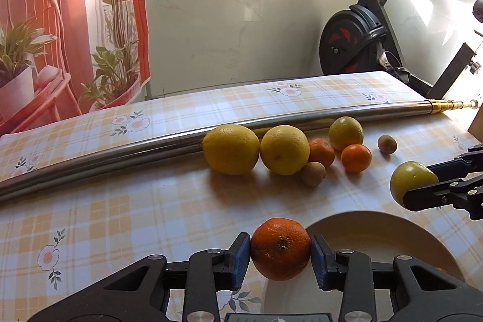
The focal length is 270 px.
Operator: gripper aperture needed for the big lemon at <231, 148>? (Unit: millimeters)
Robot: Approx. 61 millimeters
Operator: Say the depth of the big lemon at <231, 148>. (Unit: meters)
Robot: Approx. 0.269 meters
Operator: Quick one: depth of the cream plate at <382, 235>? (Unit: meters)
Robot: Approx. 0.249 meters
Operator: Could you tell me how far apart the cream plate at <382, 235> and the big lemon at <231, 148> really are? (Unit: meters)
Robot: Approx. 0.176 meters
